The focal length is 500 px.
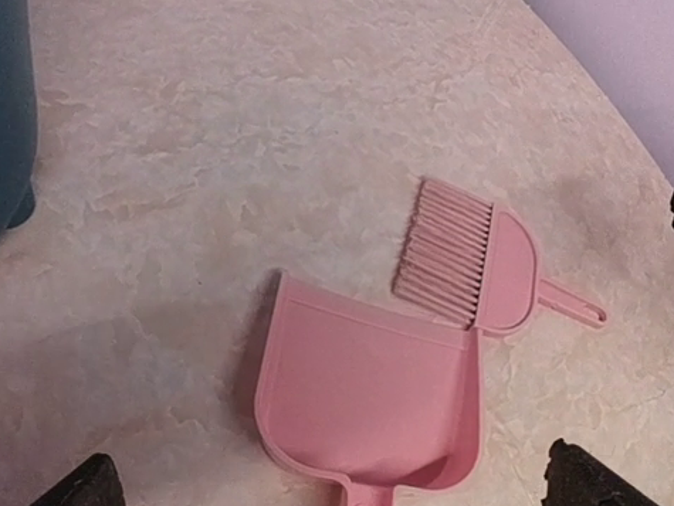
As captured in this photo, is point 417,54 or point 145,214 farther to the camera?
point 417,54

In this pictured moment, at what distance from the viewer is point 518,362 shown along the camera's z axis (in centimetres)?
34.8

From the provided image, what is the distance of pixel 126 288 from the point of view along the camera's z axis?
11.48 inches

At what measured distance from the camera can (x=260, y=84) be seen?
0.412 metres

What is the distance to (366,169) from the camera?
397mm

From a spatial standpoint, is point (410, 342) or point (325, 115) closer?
point (410, 342)

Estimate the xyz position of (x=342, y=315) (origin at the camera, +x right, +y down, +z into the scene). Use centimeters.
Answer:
(0.4, 4.1, 32.4)

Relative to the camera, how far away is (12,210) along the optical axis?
25.8 cm

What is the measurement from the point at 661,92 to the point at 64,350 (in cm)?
75.2

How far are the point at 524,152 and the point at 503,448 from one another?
0.294 meters

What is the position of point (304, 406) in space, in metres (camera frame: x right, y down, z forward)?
(-0.019, 0.091, 0.289)

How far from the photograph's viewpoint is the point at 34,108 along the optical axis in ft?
0.843

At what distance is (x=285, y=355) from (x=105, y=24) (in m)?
0.344

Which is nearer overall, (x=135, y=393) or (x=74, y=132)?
(x=135, y=393)

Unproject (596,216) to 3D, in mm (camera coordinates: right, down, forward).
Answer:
(263, -36, 461)

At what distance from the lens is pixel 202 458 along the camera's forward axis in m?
0.256

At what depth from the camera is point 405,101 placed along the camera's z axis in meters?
0.456

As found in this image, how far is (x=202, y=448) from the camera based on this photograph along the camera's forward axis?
0.259 meters

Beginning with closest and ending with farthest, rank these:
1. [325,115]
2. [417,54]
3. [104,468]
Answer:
1. [104,468]
2. [325,115]
3. [417,54]

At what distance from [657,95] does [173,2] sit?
64.0 centimetres

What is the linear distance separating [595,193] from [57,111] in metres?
0.513

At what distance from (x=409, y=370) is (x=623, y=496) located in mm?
251

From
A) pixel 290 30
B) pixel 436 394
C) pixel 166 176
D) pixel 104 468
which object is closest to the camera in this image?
pixel 104 468
